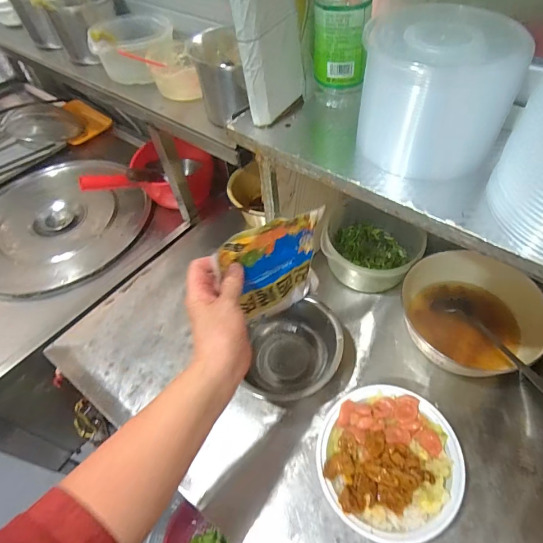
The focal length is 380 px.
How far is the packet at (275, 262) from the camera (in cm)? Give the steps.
Opposite edges: (212, 255), (322, 216)
Physical size ≈ 13.3 cm
Size in the image = √((322 − 212)² + (255 − 216)²) = 117 px
Depth = focal length × physical size / size in the image = 380 × 13.3 / 117 = 43.2 cm
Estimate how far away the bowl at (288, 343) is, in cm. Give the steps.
Opposite edges: (306, 297), (306, 397)
Physical size ≈ 14.7 cm
Size in the image = 397 − 297 = 100 px
Depth = focal length × physical size / size in the image = 380 × 14.7 / 100 = 55.9 cm
